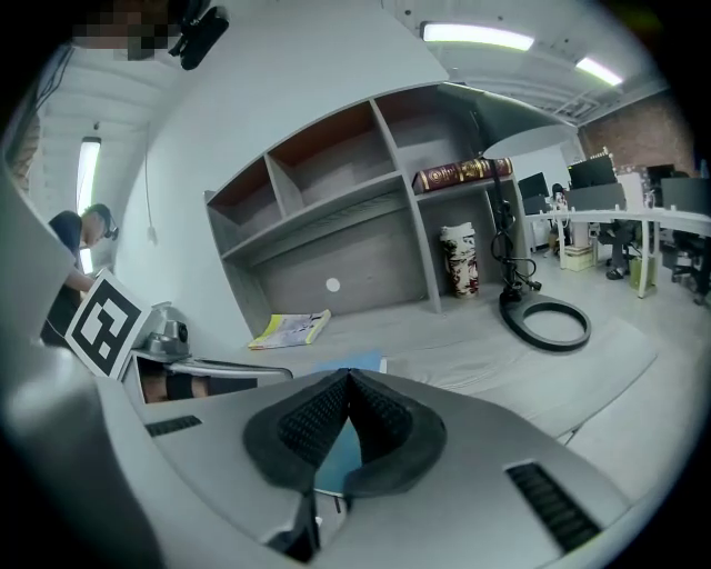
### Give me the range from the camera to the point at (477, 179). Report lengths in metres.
roughly 0.264 m

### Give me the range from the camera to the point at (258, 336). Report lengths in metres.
roughly 0.563 m

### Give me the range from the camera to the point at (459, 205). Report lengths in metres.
roughly 0.407 m

